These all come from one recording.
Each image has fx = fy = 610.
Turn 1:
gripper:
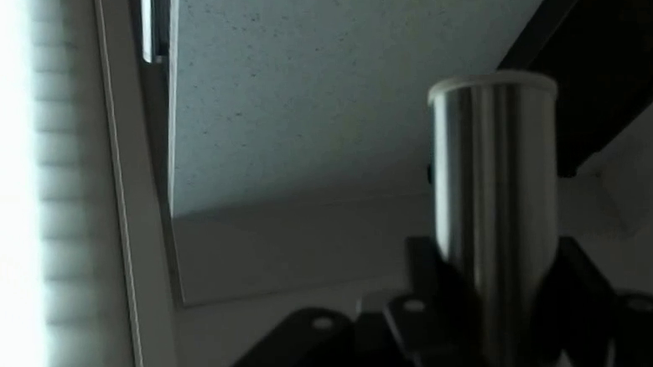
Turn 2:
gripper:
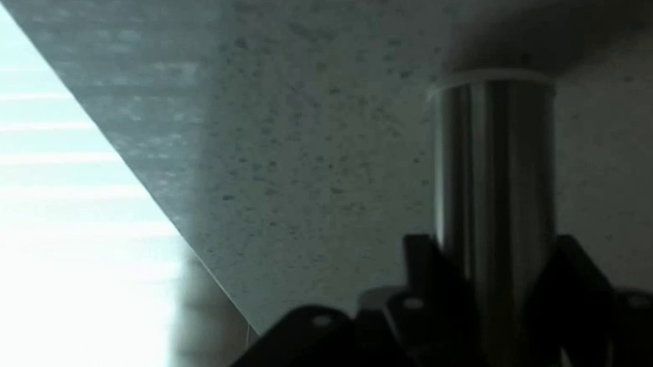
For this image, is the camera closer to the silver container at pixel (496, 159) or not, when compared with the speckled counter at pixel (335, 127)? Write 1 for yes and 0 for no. 1
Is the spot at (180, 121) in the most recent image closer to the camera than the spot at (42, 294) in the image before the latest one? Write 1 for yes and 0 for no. 1
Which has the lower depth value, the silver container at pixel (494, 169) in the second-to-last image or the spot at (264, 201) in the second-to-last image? silver container at pixel (494, 169) in the second-to-last image
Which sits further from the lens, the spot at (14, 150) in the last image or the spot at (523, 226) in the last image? spot at (14, 150) in the last image
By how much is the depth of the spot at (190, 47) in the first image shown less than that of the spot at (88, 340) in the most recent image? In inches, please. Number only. 8.0
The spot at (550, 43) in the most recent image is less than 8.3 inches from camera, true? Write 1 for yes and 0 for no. 1
